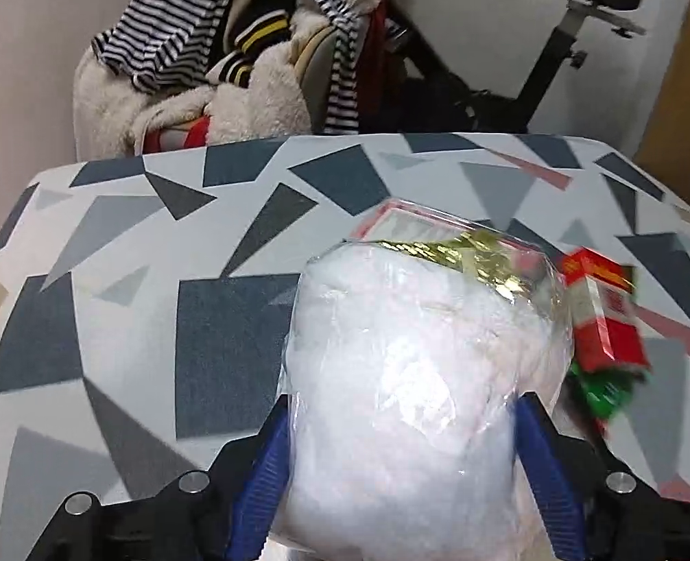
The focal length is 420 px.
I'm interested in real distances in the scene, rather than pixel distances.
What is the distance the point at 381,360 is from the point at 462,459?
0.111 ft

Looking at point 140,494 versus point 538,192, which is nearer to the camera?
point 140,494

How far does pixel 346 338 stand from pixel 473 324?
0.126 ft

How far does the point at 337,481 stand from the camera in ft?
0.315

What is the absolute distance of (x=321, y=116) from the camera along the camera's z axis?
2.288ft

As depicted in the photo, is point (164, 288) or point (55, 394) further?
point (164, 288)

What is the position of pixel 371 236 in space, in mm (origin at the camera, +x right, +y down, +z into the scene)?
(23, -39, 372)

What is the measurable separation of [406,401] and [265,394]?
18.4 cm

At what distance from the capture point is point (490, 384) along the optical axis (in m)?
0.108

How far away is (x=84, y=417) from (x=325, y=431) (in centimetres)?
23.9

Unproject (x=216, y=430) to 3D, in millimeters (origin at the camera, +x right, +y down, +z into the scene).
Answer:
(-84, 93, 248)

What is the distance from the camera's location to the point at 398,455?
0.097 m

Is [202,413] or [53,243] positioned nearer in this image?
[202,413]

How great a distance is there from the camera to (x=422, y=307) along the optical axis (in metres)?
0.122

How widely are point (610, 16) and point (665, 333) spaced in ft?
2.756

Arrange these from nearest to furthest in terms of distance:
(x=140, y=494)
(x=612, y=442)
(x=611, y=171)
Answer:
(x=140, y=494), (x=612, y=442), (x=611, y=171)

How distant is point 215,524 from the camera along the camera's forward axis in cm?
6.5

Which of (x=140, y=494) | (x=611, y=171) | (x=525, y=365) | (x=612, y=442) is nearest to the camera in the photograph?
(x=525, y=365)

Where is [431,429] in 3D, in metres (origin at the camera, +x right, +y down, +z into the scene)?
(0.021, 0.037, 0.099)

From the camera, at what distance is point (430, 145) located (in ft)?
1.787

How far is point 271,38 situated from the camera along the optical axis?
0.643m

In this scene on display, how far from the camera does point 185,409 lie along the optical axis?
0.258 metres

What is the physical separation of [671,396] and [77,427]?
1.469ft
